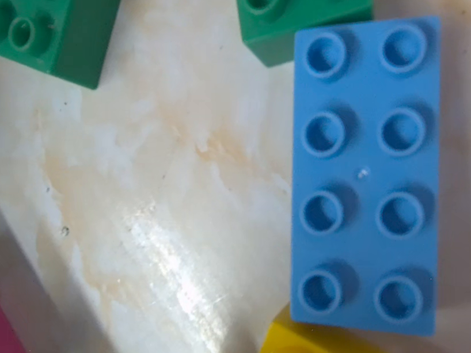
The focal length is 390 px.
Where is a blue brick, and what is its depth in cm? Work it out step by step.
Pixel: (367, 67)
Edge pixels: (293, 174), (438, 176)
Size in pixels = √((438 - 293)² + (176 - 174)²) = 145 px
Real size ≈ 3.2 cm
Depth = focal length · real size / size in pixels = 390 · 3.2 / 145 = 8.6 cm
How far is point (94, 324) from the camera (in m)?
0.131
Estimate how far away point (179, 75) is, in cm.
12.3
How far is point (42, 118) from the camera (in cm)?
13.9
